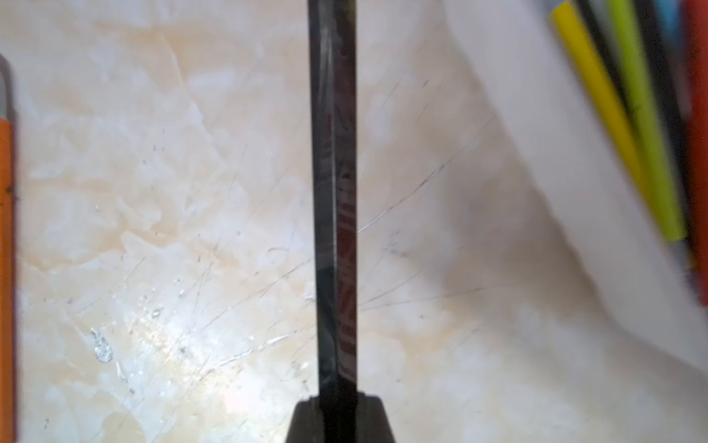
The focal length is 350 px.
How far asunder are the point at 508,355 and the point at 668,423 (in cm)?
9.2

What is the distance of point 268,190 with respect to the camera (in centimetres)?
17.9

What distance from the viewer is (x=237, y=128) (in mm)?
178

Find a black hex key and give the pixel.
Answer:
[332,163]

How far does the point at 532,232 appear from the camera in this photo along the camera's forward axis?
19.1 centimetres

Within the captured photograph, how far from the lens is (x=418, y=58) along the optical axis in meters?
0.186

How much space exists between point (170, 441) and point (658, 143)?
286 millimetres

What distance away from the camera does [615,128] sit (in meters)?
0.190

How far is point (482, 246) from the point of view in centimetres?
18.8

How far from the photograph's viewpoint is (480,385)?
0.188m

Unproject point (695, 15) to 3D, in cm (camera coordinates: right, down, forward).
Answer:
(16.9, -9.5, 18.9)

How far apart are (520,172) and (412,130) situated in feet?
0.197

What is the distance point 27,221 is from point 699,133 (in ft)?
1.110

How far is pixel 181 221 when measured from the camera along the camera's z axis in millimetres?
175

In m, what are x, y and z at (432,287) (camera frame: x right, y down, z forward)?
(0.040, 0.032, 0.186)
